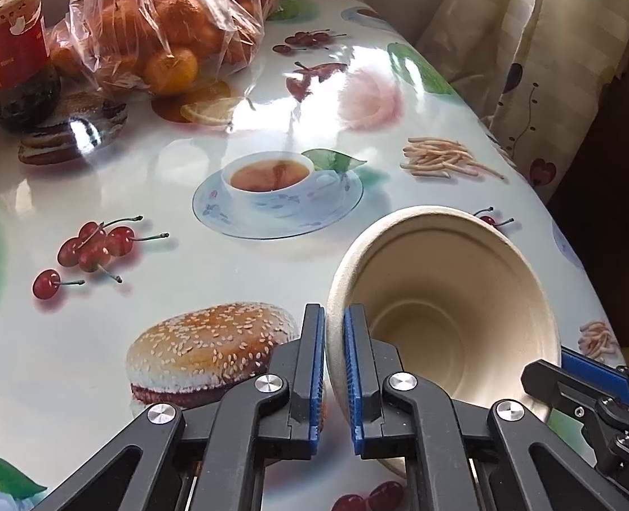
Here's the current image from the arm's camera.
<question>I want to know how far the beige paper bowl seen at <445, 299> is from the camera. Answer in meters. Reply in plain English.</question>
<answer>0.183 metres or so.</answer>
<question>I need to know: is pixel <558, 249> nearer the camera than the curtain seen at <530, 17> is?</question>
<answer>yes</answer>
<question>Estimate the camera's range to pixel <145, 234>. Answer in meters. Reply in plain English.</question>
<answer>About 0.180 metres.</answer>
<question>What's the depth of pixel <459, 342> in this frame? Answer in meters. Reply in plain English.</question>
<answer>0.181 metres, roughly.</answer>
<question>Work out how far pixel <213, 76> is from the camera's viewpoint. Answer in meters. Reply in plain English.</question>
<answer>The camera is 0.233 metres from pixel <213, 76>.</answer>
<question>I'd like to know the distance between the curtain seen at <530, 17> and the beige paper bowl seen at <445, 299>. Answer in meters. Reply in plain English.</question>
<answer>Around 0.364 metres.</answer>
<question>Camera distance of pixel <470, 280>? Answer in meters. Reply in plain English.</question>
<answer>It's roughly 0.177 metres from the lens.</answer>
<question>Depth reading at pixel <145, 257>? Answer in meters. Reply in plain English.</question>
<answer>Maybe 0.174 metres.</answer>
